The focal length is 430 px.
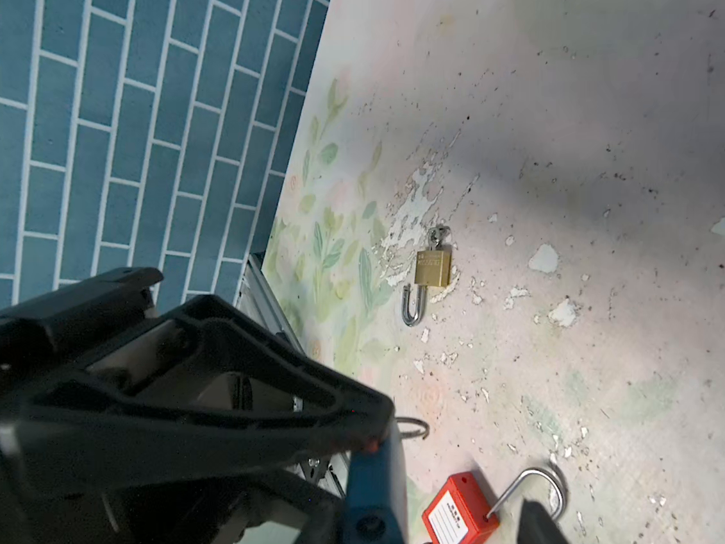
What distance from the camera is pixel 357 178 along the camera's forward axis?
485 millimetres

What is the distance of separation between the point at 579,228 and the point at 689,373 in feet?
0.308

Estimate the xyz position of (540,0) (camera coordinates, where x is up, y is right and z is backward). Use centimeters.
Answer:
(17.6, 12.5, -28.8)

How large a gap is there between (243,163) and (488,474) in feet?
1.906

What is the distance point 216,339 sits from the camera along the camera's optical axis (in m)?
0.143

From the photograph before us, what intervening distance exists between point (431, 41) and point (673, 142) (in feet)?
0.824

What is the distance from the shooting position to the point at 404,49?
1.408ft

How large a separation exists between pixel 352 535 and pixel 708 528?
0.187 meters

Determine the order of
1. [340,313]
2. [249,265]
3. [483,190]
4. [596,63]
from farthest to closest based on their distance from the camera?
[249,265] > [340,313] > [483,190] > [596,63]

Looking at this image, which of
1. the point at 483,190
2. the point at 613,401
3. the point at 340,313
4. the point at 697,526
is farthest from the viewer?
the point at 340,313

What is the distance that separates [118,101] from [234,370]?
594 millimetres

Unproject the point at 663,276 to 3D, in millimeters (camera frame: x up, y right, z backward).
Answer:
(-2, 153, -200)

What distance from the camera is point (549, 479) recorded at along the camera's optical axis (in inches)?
9.28

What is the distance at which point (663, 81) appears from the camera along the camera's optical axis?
21.0 cm

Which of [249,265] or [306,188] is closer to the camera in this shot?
[306,188]

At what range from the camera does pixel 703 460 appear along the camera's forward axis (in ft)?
0.582

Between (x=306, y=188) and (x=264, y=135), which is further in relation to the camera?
(x=264, y=135)

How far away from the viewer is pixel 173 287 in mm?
757

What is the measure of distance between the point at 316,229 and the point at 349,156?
10.3 centimetres

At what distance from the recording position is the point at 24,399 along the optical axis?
0.345ft

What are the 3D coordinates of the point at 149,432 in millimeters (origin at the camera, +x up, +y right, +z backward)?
(-33, -46, -103)

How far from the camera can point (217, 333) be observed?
0.469ft

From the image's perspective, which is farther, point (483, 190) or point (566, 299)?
point (483, 190)
